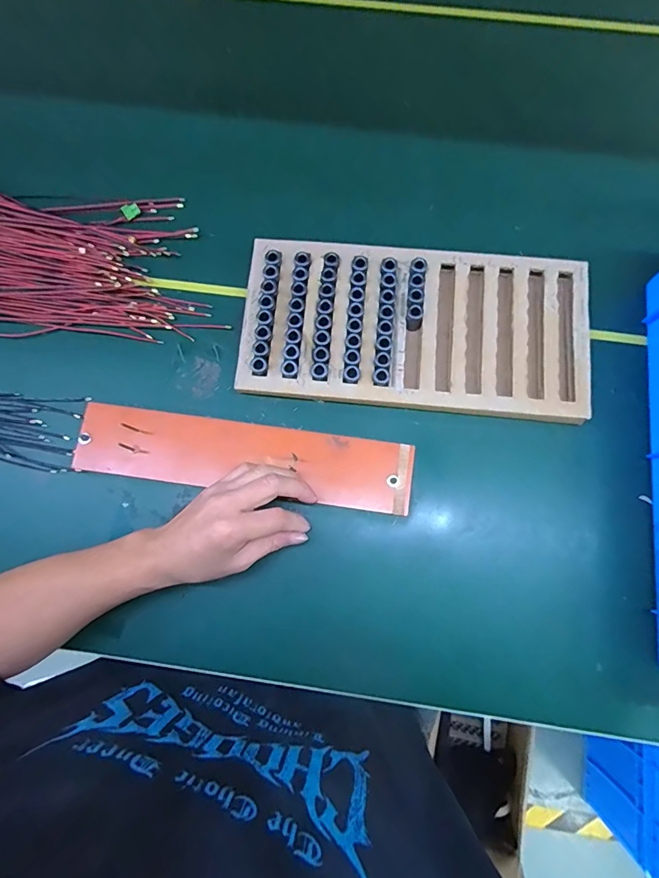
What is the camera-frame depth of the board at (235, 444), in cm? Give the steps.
Edges: (81, 433), (411, 482)
Physical span parallel to the image plane ≈ 33.8 cm
Span in pixels = √((411 - 81)² + (482 - 433)²) = 334 px
Focal length ≈ 430 px
Depth = focal length · physical span / span in pixels = 430 · 33.8 / 334 = 43.5 cm
